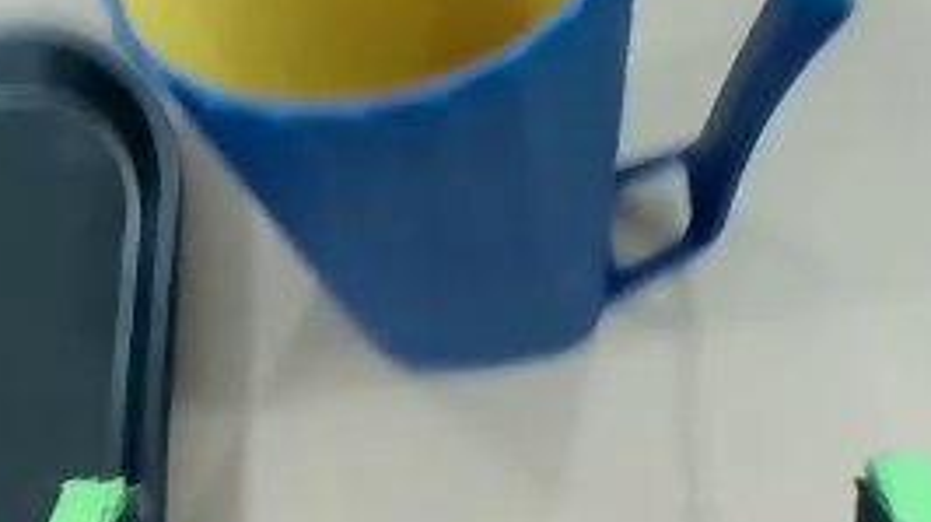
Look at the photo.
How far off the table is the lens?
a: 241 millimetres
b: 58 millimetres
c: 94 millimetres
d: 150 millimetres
a
